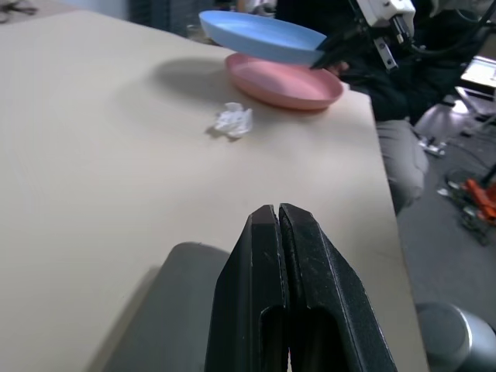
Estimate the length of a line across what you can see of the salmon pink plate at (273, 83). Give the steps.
Physical size ≈ 17.1 cm
Opposite edges: (229, 75), (340, 96)
Apparent size = √((340 - 229)² + (96 - 75)²) = 113 px
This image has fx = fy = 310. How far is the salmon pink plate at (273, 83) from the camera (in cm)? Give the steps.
Depth = focal length × physical size / apparent size = 310 × 17.1 / 113 = 46.9 cm
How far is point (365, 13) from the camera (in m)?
0.339
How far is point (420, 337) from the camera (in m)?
0.198
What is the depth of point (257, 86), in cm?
40.2
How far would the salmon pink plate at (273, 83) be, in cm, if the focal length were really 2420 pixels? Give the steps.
Depth = focal length × physical size / apparent size = 2420 × 17.1 / 113 = 366.2 cm
